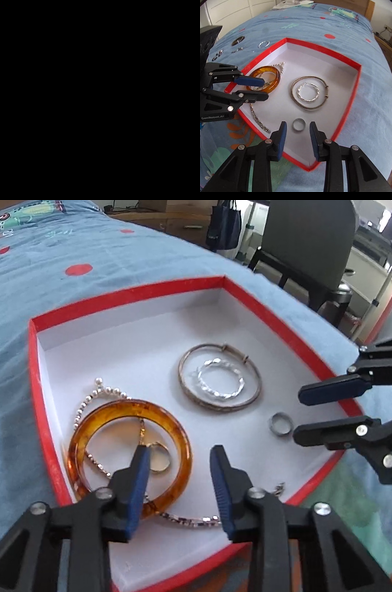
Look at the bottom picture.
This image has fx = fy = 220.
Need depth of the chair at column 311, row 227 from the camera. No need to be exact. 59 cm
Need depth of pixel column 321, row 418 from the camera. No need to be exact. 17 cm
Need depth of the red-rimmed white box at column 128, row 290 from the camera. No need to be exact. 18 cm
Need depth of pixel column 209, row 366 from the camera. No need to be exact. 19 cm
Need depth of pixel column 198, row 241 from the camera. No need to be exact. 145 cm
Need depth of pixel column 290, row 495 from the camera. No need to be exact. 13 cm
